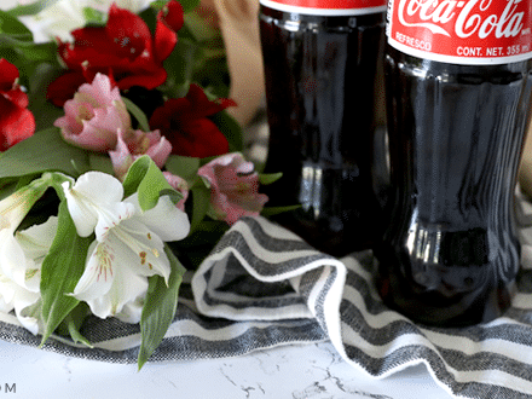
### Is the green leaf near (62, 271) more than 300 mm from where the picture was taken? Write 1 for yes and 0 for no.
1

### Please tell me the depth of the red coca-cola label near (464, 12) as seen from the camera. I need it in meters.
Roughly 0.471 m

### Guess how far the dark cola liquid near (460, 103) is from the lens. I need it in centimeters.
Roughly 49.1 cm

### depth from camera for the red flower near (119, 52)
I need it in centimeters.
Roughly 56.3 cm

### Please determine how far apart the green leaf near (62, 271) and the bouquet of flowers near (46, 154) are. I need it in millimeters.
Roughly 52 mm

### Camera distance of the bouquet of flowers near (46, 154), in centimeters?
Roughly 50.2 cm

